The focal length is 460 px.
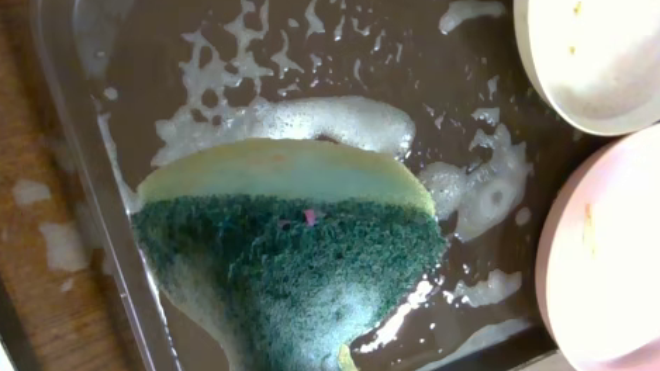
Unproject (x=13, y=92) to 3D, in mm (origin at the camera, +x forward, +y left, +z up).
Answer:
(178, 130, 39)

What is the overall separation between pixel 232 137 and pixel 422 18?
115 mm

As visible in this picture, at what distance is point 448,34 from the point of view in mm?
249

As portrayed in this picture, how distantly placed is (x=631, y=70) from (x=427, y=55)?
151mm

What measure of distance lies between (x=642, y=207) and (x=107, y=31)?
0.36m

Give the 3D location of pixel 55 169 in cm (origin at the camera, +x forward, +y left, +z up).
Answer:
(19.0, 12.0, 0.7)

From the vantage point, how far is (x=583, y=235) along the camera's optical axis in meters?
0.33

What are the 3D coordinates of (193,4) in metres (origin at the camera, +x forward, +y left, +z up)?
(0.196, 0.059, 0.078)

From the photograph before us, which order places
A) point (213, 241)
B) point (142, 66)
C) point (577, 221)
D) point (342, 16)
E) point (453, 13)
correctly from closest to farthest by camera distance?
point (213, 241) < point (142, 66) < point (342, 16) < point (453, 13) < point (577, 221)

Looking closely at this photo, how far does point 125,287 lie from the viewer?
213 mm

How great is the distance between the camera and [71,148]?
0.19 meters

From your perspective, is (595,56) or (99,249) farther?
(595,56)

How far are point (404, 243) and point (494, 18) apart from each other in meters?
0.22

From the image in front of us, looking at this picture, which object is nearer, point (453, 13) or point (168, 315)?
point (168, 315)

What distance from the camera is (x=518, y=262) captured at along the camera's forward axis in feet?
1.02

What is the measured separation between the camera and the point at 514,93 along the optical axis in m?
0.28

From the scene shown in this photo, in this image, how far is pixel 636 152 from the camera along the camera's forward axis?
314 mm

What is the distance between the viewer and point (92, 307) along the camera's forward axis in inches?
8.28

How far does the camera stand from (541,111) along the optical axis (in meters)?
0.29

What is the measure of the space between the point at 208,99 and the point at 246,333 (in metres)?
0.16

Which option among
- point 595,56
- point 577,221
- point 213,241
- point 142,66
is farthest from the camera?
point 577,221

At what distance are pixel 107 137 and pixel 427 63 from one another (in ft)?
0.54

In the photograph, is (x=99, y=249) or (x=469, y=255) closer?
(x=99, y=249)
